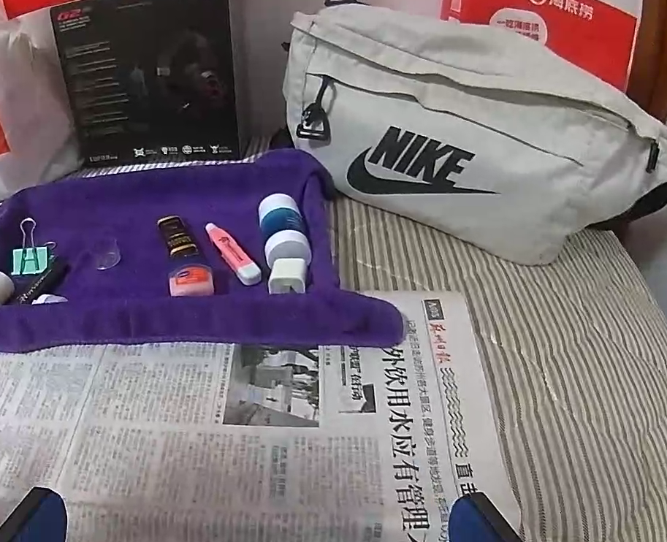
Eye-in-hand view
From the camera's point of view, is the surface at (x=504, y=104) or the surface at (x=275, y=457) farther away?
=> surface at (x=504, y=104)
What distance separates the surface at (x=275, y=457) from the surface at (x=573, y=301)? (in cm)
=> 31.5
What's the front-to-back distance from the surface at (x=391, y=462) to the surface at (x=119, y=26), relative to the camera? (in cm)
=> 16.8
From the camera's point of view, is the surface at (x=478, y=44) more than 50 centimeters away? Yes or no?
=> no
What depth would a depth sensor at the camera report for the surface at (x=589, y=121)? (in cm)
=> 33.4
